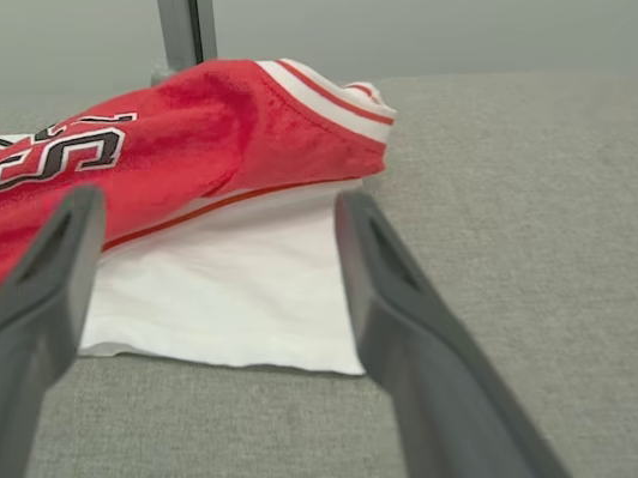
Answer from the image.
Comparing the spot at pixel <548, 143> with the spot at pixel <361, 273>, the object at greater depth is the spot at pixel <548, 143>.
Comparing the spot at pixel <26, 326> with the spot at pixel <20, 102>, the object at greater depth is the spot at pixel <20, 102>.
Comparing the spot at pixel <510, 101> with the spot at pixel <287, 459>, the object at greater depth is the spot at pixel <510, 101>.
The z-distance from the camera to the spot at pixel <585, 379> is 24.5 centimetres.
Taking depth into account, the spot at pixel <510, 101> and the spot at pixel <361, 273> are 35.1 centimetres apart.
